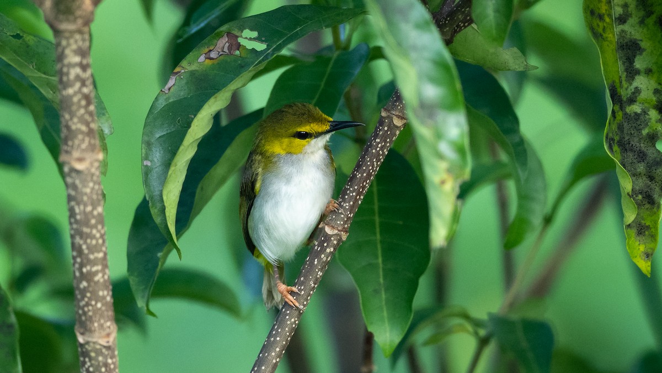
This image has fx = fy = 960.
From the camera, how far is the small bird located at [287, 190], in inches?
around 17.6 inches
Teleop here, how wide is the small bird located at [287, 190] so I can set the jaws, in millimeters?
around 46 millimeters
